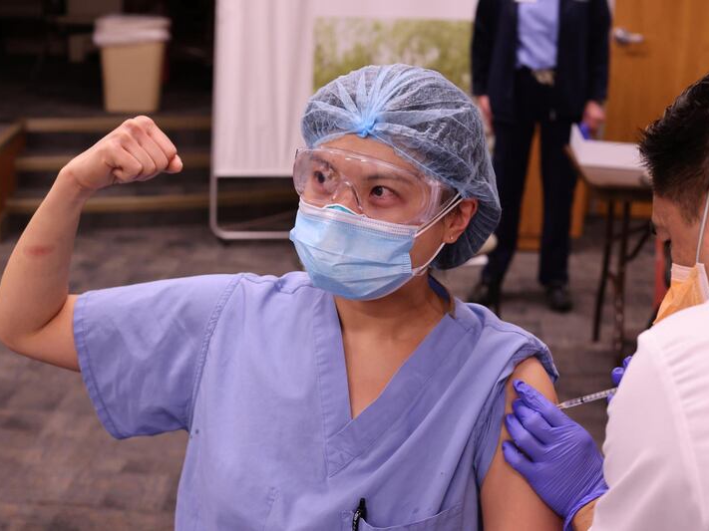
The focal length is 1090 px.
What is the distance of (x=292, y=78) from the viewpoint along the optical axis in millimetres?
5006

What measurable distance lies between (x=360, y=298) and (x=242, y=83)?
354 cm

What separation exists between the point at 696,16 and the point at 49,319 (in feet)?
15.8

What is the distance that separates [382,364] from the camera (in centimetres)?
158

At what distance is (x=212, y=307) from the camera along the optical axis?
1.60m

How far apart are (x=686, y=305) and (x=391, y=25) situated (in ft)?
12.1

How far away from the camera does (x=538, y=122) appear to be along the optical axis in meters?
4.41

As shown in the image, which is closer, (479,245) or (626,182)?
(479,245)

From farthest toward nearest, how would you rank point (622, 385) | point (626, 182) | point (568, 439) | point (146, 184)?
point (146, 184) > point (626, 182) > point (568, 439) > point (622, 385)

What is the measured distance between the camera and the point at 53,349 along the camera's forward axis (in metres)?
1.59

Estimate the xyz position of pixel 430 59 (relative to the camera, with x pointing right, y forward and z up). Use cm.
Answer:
(34, 487, 92)

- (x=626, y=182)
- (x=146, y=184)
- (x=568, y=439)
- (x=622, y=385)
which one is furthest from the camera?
(x=146, y=184)

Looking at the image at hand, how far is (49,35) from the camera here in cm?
769

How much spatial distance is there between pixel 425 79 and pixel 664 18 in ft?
14.6

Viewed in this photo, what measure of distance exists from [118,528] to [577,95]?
2491 mm

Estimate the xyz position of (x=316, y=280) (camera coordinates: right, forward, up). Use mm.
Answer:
(-55, 1565, -22)

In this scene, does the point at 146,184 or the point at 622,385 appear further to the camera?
the point at 146,184

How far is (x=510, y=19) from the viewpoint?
4.22 metres

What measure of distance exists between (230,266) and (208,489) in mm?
3572

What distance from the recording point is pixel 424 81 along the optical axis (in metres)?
1.55

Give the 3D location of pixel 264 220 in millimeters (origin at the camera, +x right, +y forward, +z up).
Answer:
(-481, 5823, 240)

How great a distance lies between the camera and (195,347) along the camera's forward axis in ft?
5.20

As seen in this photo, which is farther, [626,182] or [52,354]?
[626,182]
